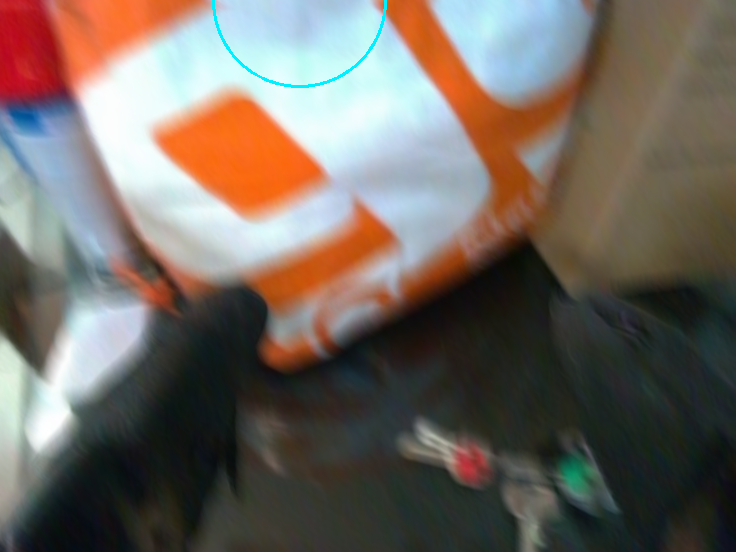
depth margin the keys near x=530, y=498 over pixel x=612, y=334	174 mm
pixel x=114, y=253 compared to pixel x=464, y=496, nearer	Pixel x=464, y=496
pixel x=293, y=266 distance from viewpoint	259 mm
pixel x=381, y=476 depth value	269 mm
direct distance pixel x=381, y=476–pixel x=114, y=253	262 mm
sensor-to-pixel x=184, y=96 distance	195 mm
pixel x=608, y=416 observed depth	77 mm
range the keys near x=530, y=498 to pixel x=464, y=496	36 mm
